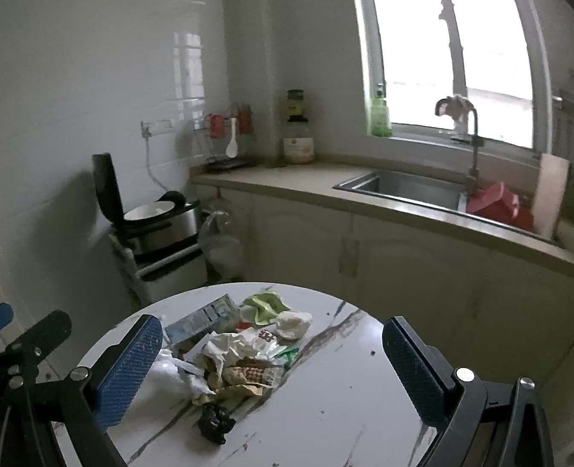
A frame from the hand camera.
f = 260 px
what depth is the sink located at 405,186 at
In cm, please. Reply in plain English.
The distance between the lens and the sink located at 405,186 is 110.8 centimeters.

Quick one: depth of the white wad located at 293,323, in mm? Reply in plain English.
The camera is separated from the white wad located at 293,323 by 405 millimeters.

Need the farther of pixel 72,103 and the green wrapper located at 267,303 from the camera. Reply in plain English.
Seen from the camera, of pixel 72,103 and the green wrapper located at 267,303 the further one is pixel 72,103.

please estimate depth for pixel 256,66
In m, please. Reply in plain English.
Pixel 256,66 appears at a camera distance of 1.244 meters.

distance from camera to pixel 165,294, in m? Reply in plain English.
The distance between the lens and pixel 165,294 is 0.972 meters.

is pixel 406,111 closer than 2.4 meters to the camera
Yep.

